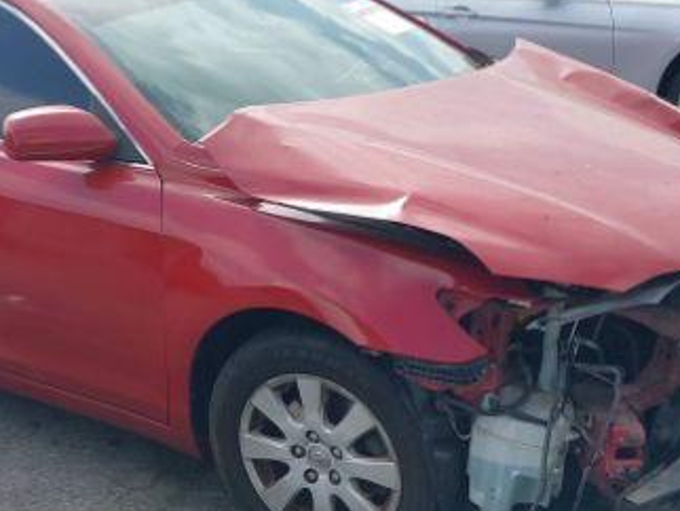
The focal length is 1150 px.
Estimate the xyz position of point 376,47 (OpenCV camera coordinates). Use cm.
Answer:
(13, -74, 414)

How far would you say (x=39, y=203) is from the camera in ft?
11.6

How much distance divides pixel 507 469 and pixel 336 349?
0.53m

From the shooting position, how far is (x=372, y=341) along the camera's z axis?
113 inches

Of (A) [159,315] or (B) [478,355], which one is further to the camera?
(A) [159,315]

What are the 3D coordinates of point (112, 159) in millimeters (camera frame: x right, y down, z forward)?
(-679, -288, 3404)

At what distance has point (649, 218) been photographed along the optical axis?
118 inches

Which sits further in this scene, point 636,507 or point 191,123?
point 191,123

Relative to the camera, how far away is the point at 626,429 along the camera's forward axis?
292 cm

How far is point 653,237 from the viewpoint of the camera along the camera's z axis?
291cm

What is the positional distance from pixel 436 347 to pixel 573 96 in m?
1.52

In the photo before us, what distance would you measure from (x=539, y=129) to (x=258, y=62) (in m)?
0.92

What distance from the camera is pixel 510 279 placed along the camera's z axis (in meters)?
2.90

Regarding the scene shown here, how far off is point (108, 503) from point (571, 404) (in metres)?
1.59

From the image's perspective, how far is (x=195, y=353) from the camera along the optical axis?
3.30 m

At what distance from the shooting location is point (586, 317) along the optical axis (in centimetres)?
292

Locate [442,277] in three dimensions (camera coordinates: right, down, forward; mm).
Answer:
(253, 56, 2892)

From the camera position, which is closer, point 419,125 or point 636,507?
point 636,507

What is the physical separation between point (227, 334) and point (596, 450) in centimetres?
106

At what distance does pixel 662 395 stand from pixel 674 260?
40 cm

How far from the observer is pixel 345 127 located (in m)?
3.35
